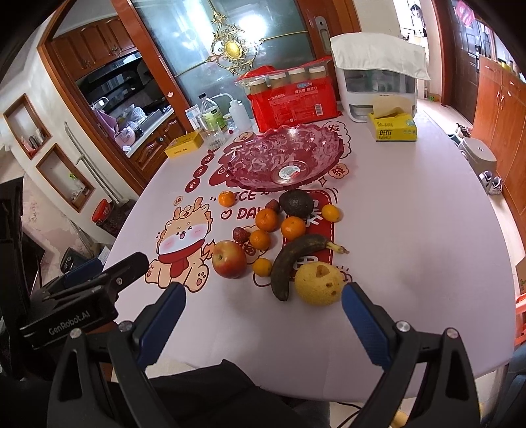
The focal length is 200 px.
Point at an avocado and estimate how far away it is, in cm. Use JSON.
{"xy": [296, 202], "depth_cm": 36.8}
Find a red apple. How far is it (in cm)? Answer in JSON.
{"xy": [229, 259], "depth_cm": 33.6}
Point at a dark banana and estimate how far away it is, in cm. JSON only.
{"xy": [307, 244], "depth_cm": 33.4}
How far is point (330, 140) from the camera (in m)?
0.434
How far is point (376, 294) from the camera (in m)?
0.269
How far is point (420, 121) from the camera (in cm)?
46.2
